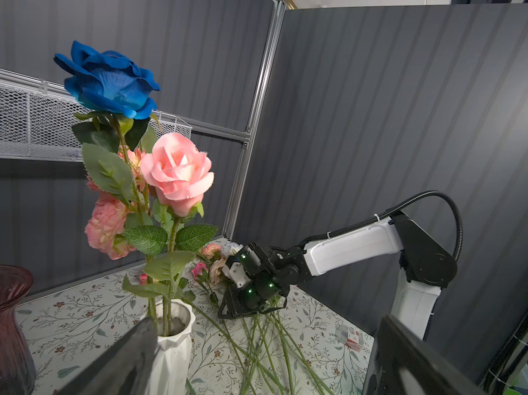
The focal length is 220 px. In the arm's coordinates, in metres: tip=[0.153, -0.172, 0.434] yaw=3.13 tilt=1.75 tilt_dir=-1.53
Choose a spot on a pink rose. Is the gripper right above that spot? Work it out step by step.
Pink rose: pixel (176, 167)
Spot straight below the gripper: below the picture
Gap right in the picture: about -0.078 m
Gap up in the picture: about 0.096 m
Picture right, in the arm's axes = (cos(yaw), sin(yaw)) = (cos(3.13), sin(3.13)) = (-1.000, 0.012)
Picture up, in the arm's axes = (-sin(yaw), cos(yaw)) = (-0.012, -1.000)
Move = gap right * picture right + gap up * picture up = -0.078 * (-1.000, 0.012) + 0.096 * (-0.012, -1.000) = (0.077, -0.097) m
New position = tip + move = (0.153, -0.172) + (0.077, -0.097) = (0.230, -0.269) m
Distance to move = sqrt(0.077^2 + (-0.097)^2) = 0.124 m
Lined up (within 0.02 m)? 0.124 >= 0.02, so no
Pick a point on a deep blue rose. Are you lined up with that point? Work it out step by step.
Deep blue rose: pixel (109, 85)
Spot straight below the gripper: below the picture
Gap right in the picture: about -0.155 m
Gap up in the picture: about 0.132 m
Picture right, in the arm's axes = (cos(yaw), sin(yaw)) = (cos(3.13), sin(3.13)) = (-1.000, 0.012)
Picture up, in the arm's axes = (-sin(yaw), cos(yaw)) = (-0.012, -1.000)
Move = gap right * picture right + gap up * picture up = -0.155 * (-1.000, 0.012) + 0.132 * (-0.012, -1.000) = (0.153, -0.134) m
New position = tip + move = (0.153, -0.172) + (0.153, -0.134) = (0.306, -0.306) m
Distance to move = sqrt(0.153^2 + (-0.134)^2) = 0.203 m
Lined up (within 0.02 m)? 0.203 >= 0.02, so no
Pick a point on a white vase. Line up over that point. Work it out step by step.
White vase: pixel (167, 379)
Spot straight below the gripper: below the picture
Gap right in the picture: about -0.073 m
Gap up in the picture: about 0.150 m
Picture right, in the arm's axes = (cos(yaw), sin(yaw)) = (cos(3.13), sin(3.13)) = (-1.000, 0.012)
Picture up, in the arm's axes = (-sin(yaw), cos(yaw)) = (-0.012, -1.000)
Move = gap right * picture right + gap up * picture up = -0.073 * (-1.000, 0.012) + 0.150 * (-0.012, -1.000) = (0.071, -0.151) m
New position = tip + move = (0.153, -0.172) + (0.071, -0.151) = (0.224, -0.323) m
Distance to move = sqrt(0.071^2 + (-0.151)^2) = 0.167 m
Already lined up (within 0.02 m)? 0.167 >= 0.02, so no
